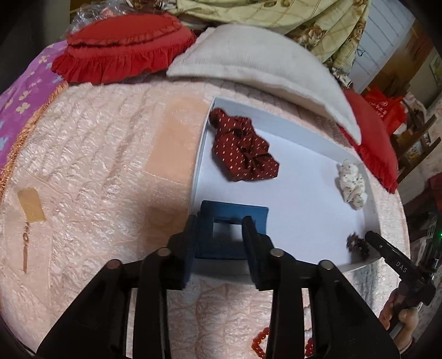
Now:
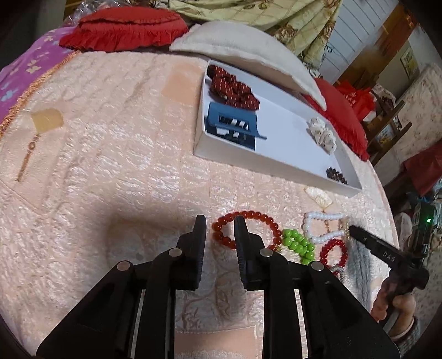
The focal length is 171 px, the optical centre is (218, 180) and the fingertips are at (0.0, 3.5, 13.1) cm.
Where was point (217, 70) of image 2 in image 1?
[222, 121]
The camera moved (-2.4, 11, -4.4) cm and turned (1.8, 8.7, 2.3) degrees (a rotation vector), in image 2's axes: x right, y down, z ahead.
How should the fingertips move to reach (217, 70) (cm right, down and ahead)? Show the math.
Same point in image 1: (222, 121)
Lens distortion: too large to triangulate
Depth ≈ 22.1 cm
Right of the camera ≈ -0.2 cm
Down from the camera ≈ -16.8 cm
Offset = (right, down, depth) - fingertips = (-0.2, -16.8, 22.1) - (0.0, 3.5, 13.1) = (-0.2, -20.3, 9.0) cm
Is that point where the fingertips would close? no
